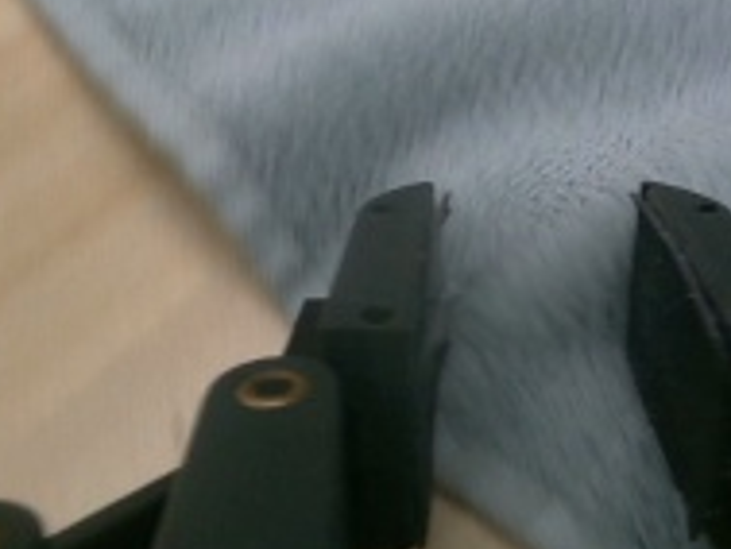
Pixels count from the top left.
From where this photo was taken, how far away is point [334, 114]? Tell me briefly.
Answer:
The camera is separated from point [334, 114] by 10.8 cm.
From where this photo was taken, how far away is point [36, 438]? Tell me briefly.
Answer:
The camera is separated from point [36, 438] by 11.7 cm.
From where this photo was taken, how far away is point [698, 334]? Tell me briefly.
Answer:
The camera is separated from point [698, 334] by 7.6 cm.
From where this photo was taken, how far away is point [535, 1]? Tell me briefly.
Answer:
The camera is separated from point [535, 1] by 12.1 cm.
